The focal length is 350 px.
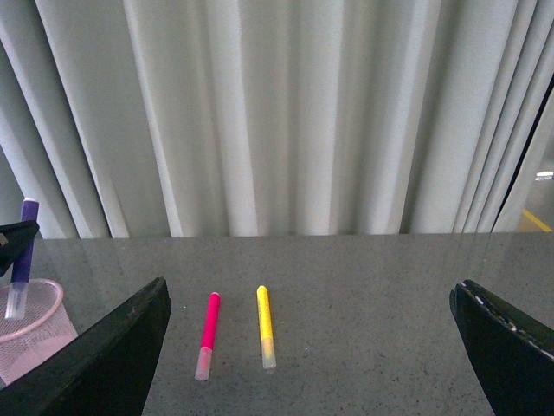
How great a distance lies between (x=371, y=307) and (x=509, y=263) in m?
0.271

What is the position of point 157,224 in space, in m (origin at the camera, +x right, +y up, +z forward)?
(-0.249, -0.026, 0.717)

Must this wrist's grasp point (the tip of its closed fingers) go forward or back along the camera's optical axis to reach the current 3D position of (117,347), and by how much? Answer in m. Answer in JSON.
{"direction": "back", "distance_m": 0.027}

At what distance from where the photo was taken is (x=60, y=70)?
49.2 cm

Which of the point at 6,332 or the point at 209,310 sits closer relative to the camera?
the point at 6,332

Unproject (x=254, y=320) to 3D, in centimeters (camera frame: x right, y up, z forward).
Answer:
(-3.2, -14.8, 47.4)

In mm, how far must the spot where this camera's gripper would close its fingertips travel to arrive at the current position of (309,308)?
410

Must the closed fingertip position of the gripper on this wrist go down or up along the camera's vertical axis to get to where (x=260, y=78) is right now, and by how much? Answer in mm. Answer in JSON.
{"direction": "up", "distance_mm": 233}

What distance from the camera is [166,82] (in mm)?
532

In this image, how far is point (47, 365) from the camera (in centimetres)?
6.5

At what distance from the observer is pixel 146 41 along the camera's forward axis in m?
0.485

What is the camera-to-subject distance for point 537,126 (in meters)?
0.534

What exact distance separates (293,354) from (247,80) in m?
0.392

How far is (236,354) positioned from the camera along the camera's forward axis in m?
0.425

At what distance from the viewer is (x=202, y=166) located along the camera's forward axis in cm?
65.4

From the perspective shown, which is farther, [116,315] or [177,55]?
[177,55]

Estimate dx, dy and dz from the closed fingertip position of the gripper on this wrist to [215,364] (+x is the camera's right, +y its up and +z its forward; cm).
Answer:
(-8.3, -16.0, 31.2)

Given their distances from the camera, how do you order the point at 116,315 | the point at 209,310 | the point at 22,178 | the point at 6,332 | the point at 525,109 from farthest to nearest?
the point at 22,178 > the point at 525,109 > the point at 209,310 > the point at 6,332 > the point at 116,315

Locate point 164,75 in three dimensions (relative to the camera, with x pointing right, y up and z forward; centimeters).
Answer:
(-17.3, 20.8, 52.4)

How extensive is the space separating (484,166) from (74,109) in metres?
0.669

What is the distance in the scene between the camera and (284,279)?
0.549 m

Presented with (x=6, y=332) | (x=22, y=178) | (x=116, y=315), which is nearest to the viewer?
(x=116, y=315)

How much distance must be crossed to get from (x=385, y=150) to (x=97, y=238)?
564mm

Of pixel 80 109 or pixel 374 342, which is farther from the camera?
pixel 80 109

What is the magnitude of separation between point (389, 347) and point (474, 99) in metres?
0.378

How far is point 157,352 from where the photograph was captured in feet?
0.300

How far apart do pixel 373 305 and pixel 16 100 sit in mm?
621
